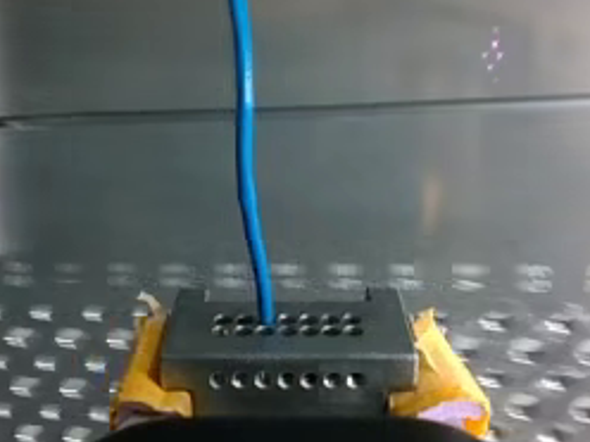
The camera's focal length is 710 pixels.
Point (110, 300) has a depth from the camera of 26cm.
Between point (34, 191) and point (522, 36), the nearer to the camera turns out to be point (522, 36).
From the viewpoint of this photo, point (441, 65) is 22cm away.
